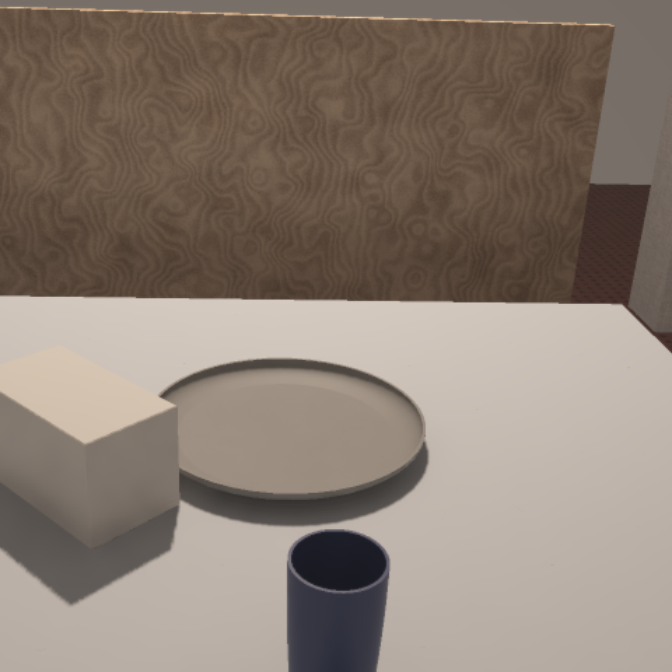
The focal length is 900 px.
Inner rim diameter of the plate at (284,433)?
About 8.9 inches

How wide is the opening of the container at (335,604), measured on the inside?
About 1.9 inches

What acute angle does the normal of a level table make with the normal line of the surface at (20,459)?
About 90°

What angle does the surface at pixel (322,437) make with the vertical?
About 90°

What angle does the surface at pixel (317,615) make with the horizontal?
About 89°

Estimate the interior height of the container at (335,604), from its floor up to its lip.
About 3.3 inches

